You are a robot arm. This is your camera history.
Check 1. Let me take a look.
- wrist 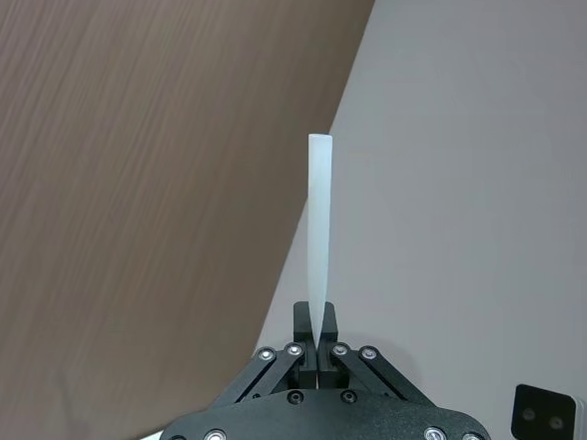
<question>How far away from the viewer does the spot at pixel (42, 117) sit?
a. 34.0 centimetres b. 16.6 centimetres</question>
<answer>a. 34.0 centimetres</answer>
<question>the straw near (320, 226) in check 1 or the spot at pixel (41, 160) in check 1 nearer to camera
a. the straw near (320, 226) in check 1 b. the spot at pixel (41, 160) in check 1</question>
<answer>a. the straw near (320, 226) in check 1</answer>
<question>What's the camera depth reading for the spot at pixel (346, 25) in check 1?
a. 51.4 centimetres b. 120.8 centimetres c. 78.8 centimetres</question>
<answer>c. 78.8 centimetres</answer>
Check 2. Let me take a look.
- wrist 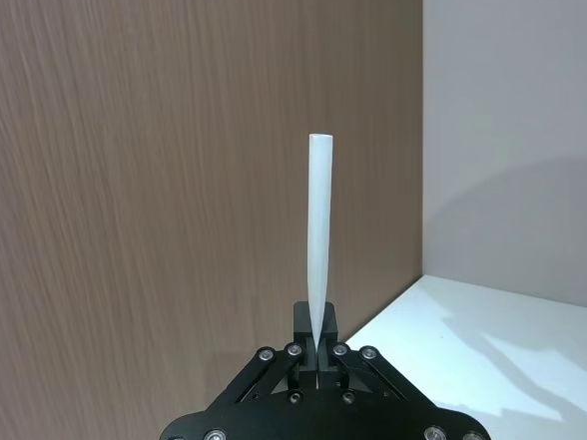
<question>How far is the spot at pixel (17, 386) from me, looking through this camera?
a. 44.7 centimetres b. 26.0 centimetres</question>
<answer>b. 26.0 centimetres</answer>
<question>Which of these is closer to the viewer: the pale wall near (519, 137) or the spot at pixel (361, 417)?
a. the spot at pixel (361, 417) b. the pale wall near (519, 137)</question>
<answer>a. the spot at pixel (361, 417)</answer>
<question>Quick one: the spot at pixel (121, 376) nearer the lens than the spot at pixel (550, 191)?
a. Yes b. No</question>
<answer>a. Yes</answer>
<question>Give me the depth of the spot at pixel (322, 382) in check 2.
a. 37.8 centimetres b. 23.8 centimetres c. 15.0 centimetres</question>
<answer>c. 15.0 centimetres</answer>
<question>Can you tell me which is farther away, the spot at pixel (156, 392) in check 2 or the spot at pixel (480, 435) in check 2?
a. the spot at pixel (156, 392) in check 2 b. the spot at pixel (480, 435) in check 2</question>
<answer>a. the spot at pixel (156, 392) in check 2</answer>
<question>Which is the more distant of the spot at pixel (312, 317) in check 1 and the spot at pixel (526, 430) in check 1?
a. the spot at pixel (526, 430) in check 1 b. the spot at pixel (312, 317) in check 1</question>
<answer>a. the spot at pixel (526, 430) in check 1</answer>
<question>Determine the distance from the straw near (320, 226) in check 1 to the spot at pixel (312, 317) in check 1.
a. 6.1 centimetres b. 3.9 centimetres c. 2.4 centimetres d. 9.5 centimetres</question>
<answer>b. 3.9 centimetres</answer>
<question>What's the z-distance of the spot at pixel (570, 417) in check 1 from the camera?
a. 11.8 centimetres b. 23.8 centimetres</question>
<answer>b. 23.8 centimetres</answer>
